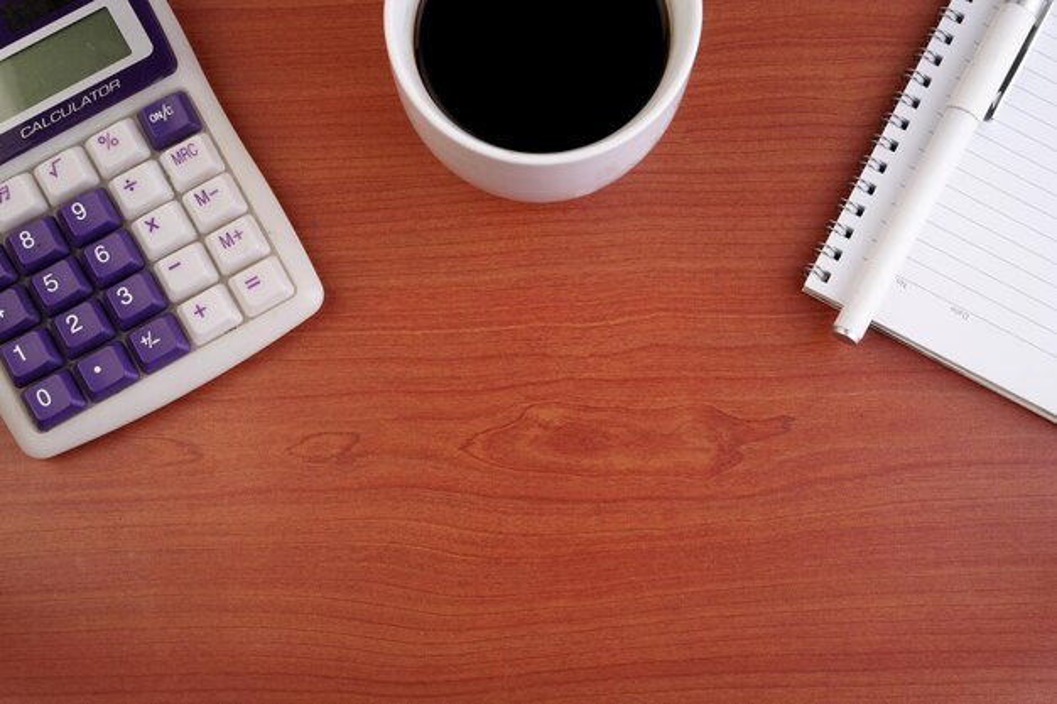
**Question:** What distance is the white calculator key at (210, 314) from the camera at?
**Answer:** Somewhere near 45.0 centimetres.

**Question:** How far away from the viewer does the m- button at (215, 203) sit?
**Answer:** 45.1 centimetres from the camera.

**Question:** If I drew a straight line from the white calculator key at (210, 314) to the number key at (88, 218), how long would it be?
**Answer:** roughly 4.7 centimetres

**Question:** Depth estimate for the number key at (88, 218), please.
**Answer:** 44.5 centimetres or so.

**Question:** Can you tell how far the spot at (140, 427) is from the camera?
**Answer:** About 46.8 centimetres from the camera.

**Question:** How far is the spot at (650, 574) from me, looking through this camera?
**Answer:** 46.3 centimetres, roughly.

